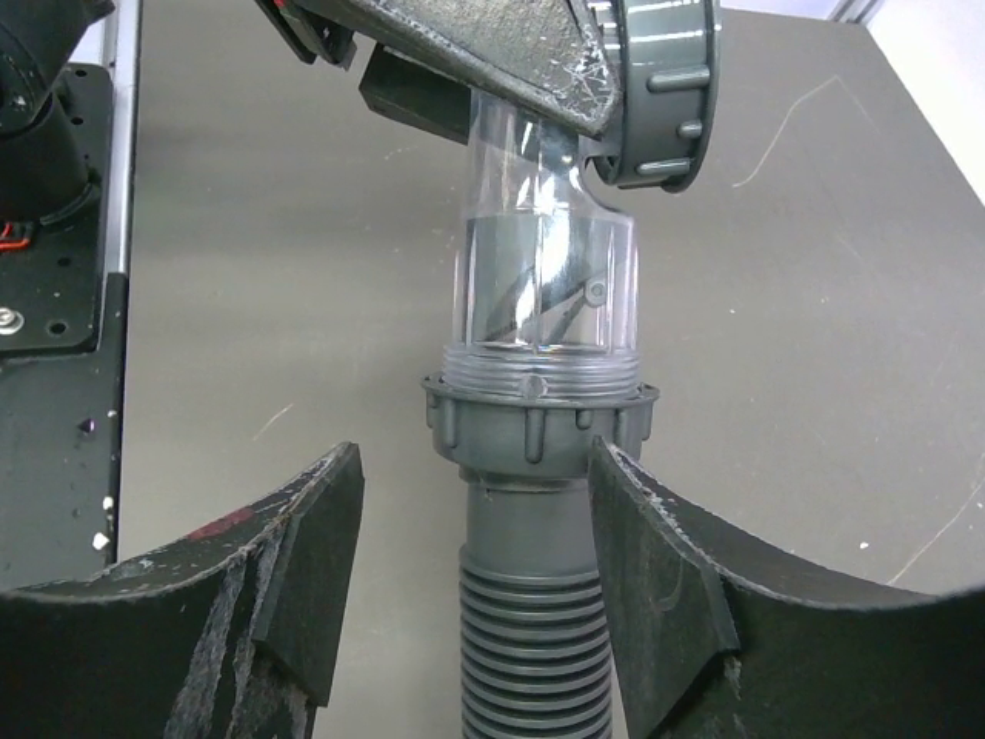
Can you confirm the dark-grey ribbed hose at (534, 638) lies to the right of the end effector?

yes

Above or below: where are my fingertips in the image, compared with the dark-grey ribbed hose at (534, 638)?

above

